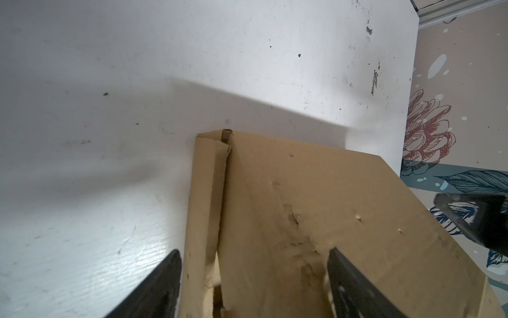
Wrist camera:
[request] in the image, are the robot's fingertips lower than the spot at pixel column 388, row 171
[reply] yes
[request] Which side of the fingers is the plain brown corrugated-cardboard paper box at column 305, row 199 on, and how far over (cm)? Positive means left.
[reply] -3.7
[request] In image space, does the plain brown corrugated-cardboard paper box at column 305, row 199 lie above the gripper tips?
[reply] yes
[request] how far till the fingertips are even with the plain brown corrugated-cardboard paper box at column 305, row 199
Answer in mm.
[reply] 35
